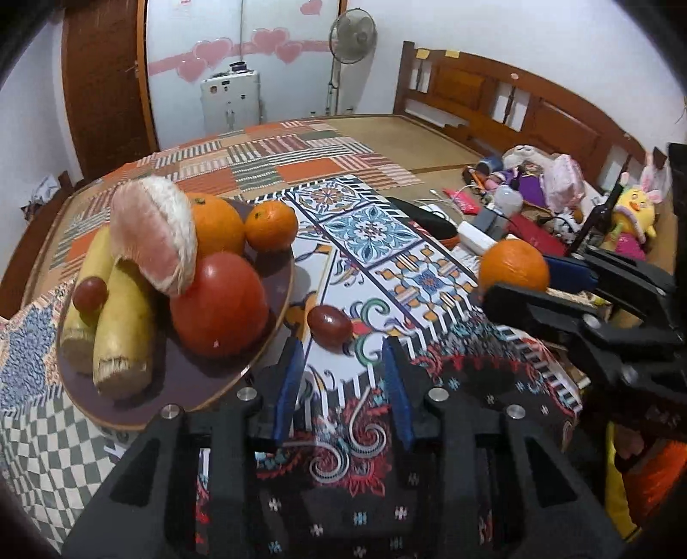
Given a 50 mm finger opening, is the smaller orange at column 271, row 225 too wide? Yes or no? No
Getting the bananas to the smaller orange at column 271, row 225 means moving it which way on screen, right or left? Right
To get to the peeled pomelo segment, must the smaller orange at column 271, row 225 move right or left in the picture? Left
Answer farther or closer: relative to the camera, which way must the large orange at column 217, row 223 move to reach the peeled pomelo segment? Closer
is the smaller orange at column 271, row 225 farther from the camera than the peeled pomelo segment or closer? one word please Farther
